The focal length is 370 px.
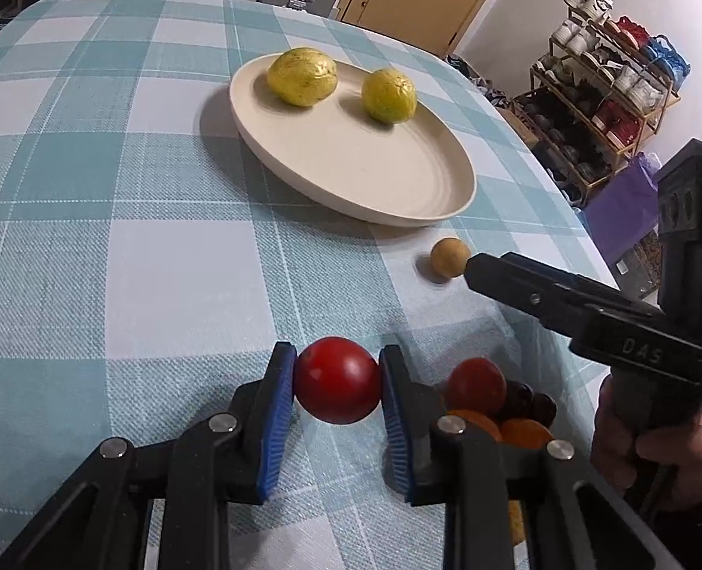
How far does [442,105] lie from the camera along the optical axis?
0.472 metres

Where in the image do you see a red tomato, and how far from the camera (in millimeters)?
(337, 388), 112 millimeters

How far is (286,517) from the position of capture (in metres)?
0.138

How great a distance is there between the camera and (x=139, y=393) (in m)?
0.138

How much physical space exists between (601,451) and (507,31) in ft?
9.858

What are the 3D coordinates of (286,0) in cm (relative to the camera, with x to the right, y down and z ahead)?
(-29.5, -132.9, 131.2)

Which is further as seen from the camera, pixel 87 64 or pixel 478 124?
pixel 478 124

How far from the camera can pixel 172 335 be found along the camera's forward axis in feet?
0.523

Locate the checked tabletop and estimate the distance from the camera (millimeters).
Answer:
[79,256], 153 millimeters

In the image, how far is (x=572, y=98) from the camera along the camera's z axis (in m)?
1.522

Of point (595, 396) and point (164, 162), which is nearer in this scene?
point (164, 162)

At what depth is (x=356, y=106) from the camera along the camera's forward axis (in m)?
0.344

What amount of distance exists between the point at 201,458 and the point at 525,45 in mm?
2922

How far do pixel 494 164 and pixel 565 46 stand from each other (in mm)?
1789

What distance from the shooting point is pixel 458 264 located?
0.250 metres

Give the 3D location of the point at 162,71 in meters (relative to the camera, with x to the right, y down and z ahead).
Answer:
(-0.173, -0.193, 0.260)

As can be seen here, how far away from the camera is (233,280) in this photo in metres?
0.191

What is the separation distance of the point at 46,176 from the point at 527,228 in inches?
17.55

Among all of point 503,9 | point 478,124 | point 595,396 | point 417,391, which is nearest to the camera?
point 417,391
